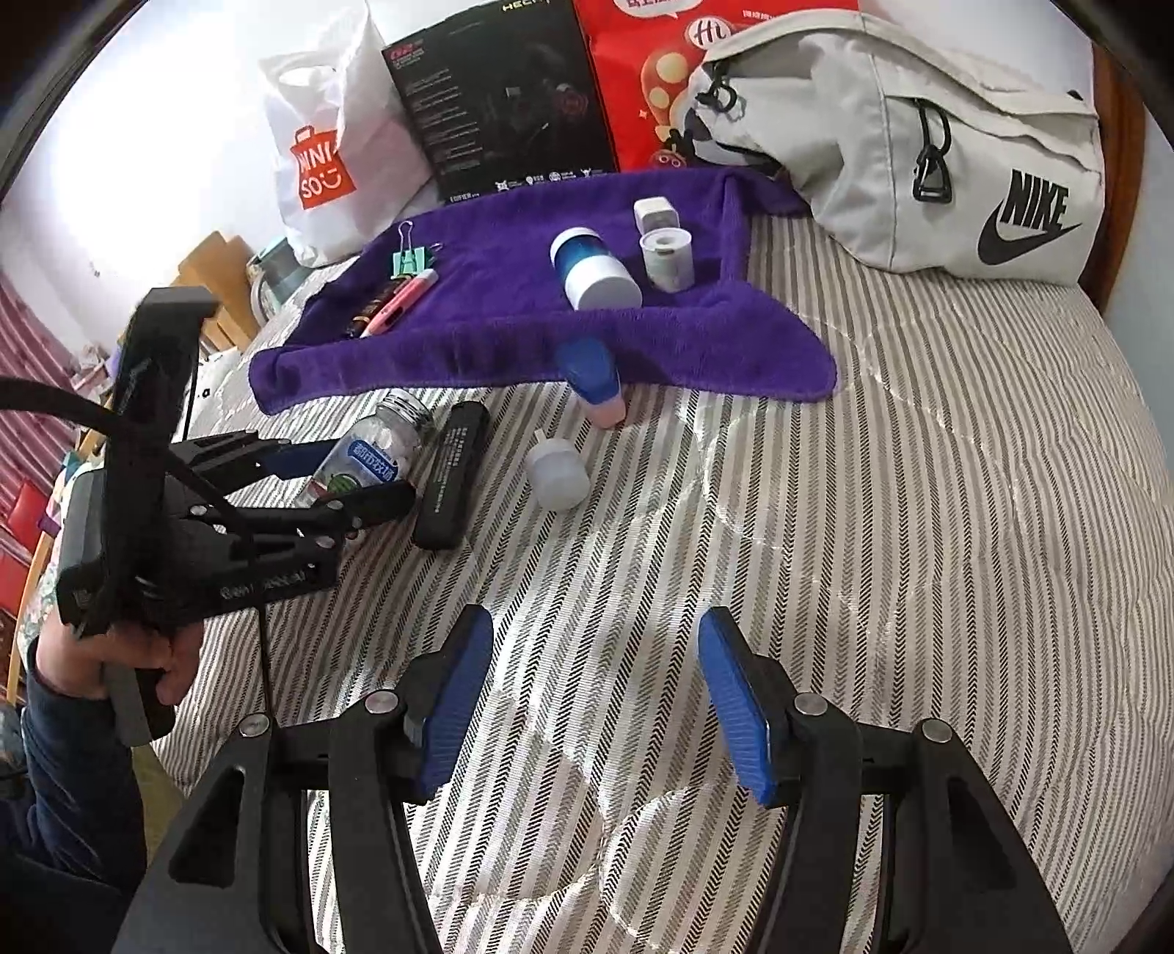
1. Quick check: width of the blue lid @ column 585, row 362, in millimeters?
21 mm
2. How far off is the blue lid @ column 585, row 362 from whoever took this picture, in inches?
7.2 in
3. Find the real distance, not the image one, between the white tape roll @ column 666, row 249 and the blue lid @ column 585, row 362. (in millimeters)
98 mm
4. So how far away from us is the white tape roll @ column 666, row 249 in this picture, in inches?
8.6 in
